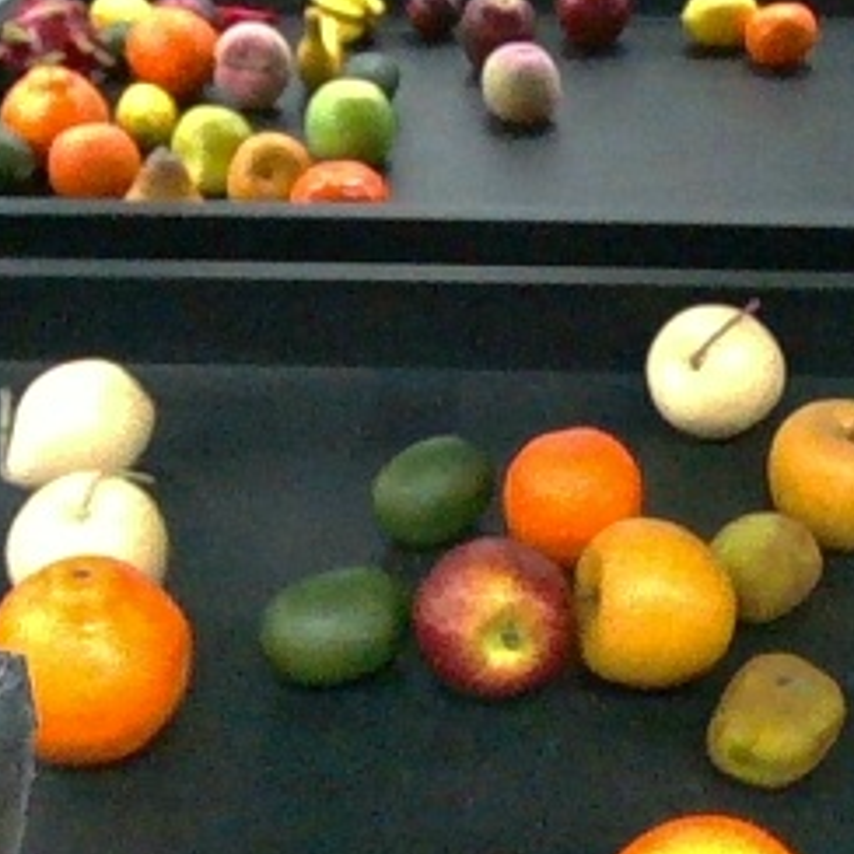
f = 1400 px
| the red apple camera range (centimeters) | 69.6 |
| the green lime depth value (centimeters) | 70.6 |
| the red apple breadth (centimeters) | 8.0 |
